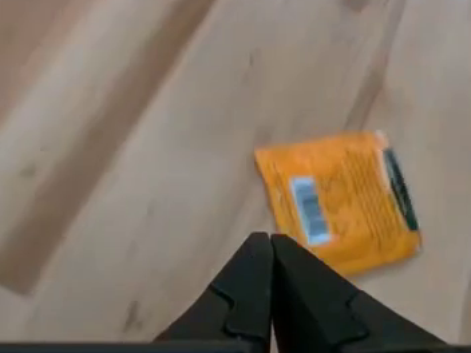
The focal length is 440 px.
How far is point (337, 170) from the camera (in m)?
0.211
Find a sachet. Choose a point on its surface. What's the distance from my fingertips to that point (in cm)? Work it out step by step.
Where the fingertips would meet: at (276, 258), depth ≈ 11.0 cm
Sachet: at (341, 199), depth ≈ 20.7 cm
Forward = object depth - fingertip depth = 20.7 - 11.0 = 9.7 cm
Right of the fingertips ≈ 4.0 cm
Down from the fingertips ≈ -1.1 cm
Distance = √(forward² + right² + down²) = √(9.7² + 4.0² + (-1.1)²) = 10.5 cm
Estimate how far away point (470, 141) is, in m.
0.250
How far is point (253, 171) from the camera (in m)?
0.201
